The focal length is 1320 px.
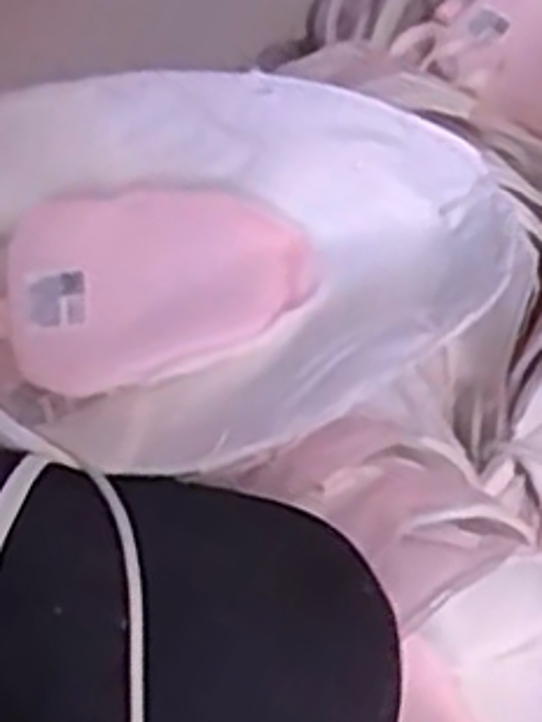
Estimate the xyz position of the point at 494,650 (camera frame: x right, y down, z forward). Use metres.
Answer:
(0.100, 0.130, 0.585)

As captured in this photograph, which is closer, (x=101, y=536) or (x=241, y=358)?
(x=101, y=536)

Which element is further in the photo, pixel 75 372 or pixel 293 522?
pixel 75 372

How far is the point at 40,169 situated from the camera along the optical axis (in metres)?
0.54

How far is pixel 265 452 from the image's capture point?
47.3 centimetres

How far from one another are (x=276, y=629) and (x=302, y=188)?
0.19m

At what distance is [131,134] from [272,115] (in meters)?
0.06

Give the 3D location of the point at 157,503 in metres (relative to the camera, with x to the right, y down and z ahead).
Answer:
(-0.040, 0.050, 0.460)

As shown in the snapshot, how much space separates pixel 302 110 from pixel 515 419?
197 millimetres

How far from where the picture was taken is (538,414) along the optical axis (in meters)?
0.64

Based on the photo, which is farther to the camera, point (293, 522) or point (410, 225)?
point (410, 225)

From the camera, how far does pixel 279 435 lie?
0.47m

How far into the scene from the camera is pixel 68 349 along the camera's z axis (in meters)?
0.53

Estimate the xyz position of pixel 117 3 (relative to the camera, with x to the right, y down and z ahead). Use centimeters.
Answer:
(-12.6, -29.2, 112.3)

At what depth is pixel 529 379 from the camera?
62.5 centimetres

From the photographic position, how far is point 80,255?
534 millimetres

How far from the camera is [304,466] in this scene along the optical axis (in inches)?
22.14

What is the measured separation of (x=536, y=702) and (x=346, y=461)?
0.451ft

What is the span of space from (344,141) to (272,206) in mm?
38

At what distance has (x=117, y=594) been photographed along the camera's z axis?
1.398 feet

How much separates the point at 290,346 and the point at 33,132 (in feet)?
0.46
